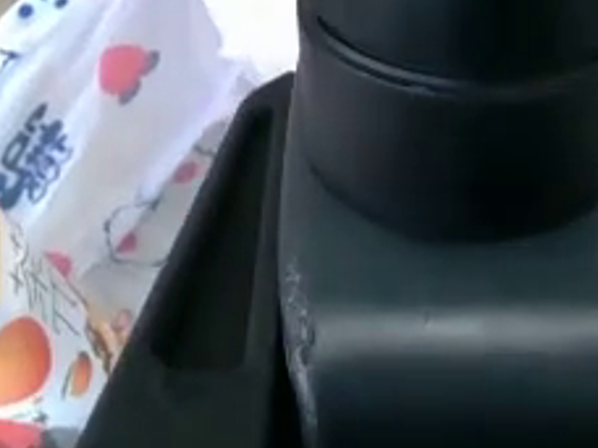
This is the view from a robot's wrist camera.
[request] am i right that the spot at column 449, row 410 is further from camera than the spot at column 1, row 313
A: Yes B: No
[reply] B
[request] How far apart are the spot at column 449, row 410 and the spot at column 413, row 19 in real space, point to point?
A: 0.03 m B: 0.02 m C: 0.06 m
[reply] A
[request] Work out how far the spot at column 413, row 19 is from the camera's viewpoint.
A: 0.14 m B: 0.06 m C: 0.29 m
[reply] B
